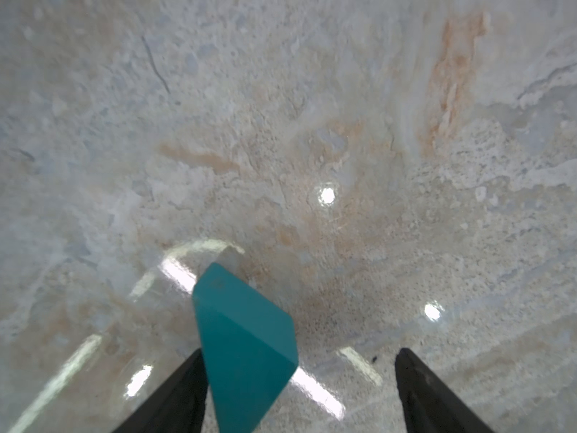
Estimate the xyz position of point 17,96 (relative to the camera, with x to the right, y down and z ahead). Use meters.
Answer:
(-0.095, -0.039, 0.092)

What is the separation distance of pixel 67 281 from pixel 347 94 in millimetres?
130

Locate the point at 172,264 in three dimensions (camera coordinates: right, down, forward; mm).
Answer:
(-46, 18, 101)

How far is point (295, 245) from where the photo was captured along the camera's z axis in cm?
10.2

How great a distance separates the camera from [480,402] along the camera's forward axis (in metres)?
0.115

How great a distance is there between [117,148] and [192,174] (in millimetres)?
28

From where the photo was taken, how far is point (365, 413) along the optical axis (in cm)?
11.3

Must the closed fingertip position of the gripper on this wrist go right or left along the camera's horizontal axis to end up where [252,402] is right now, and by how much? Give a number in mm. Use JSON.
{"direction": "left", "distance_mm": 17}

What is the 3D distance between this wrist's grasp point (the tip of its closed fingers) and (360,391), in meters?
0.041

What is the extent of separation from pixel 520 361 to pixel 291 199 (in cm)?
13.9

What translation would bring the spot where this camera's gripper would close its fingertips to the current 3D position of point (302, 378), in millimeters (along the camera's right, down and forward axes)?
(0, 17, 15)

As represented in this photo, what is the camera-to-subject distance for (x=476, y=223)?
4.14 inches

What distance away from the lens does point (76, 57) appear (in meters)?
0.092

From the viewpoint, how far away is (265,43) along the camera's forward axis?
9.4 centimetres

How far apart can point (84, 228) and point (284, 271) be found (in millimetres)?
78

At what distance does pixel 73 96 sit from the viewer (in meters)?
0.093

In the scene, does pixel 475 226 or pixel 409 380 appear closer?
pixel 409 380

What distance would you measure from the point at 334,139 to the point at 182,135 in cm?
5.9

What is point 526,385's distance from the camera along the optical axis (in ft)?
0.379

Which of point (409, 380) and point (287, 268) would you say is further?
point (287, 268)

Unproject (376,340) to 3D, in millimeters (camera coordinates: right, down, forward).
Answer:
(41, 53, 109)

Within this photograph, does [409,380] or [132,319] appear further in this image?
[132,319]

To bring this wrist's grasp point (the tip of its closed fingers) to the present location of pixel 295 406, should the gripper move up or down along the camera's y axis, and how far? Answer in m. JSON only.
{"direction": "down", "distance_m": 0.030}

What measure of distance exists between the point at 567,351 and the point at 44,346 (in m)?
0.242

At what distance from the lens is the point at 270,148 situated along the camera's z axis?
98 mm
